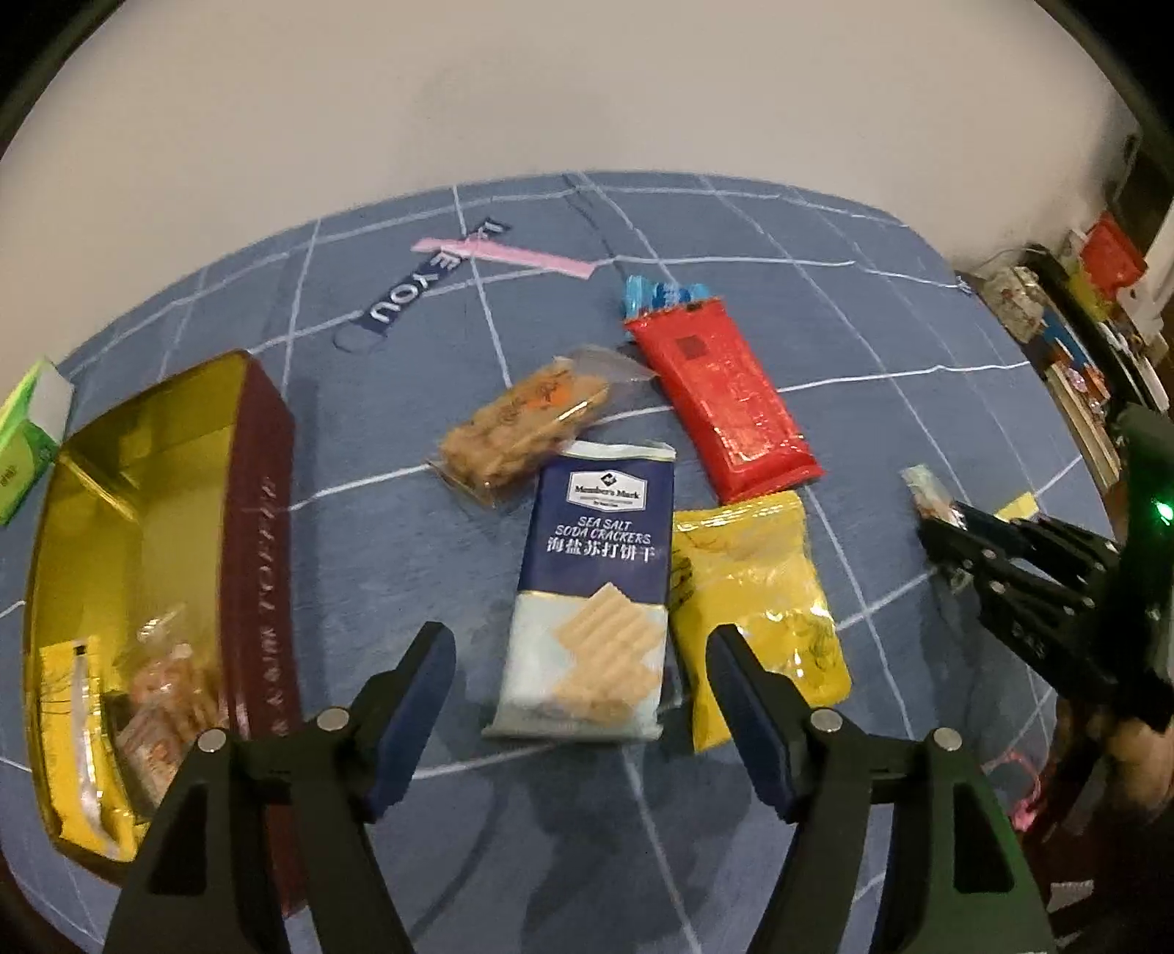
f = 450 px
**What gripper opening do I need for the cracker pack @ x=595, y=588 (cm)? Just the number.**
5.2

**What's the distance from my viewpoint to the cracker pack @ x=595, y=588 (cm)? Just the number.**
15.4

